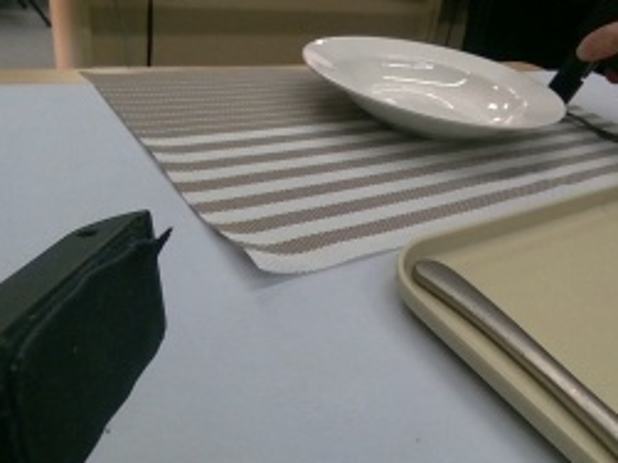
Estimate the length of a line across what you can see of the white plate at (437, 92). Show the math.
Physical size ≈ 19.2 cm
Edge pixels: (308, 66), (561, 116)
Size in the image = √((561 − 308)² + (116 − 66)²) = 258 px
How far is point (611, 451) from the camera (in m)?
0.175
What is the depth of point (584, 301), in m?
0.253
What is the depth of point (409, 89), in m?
0.483
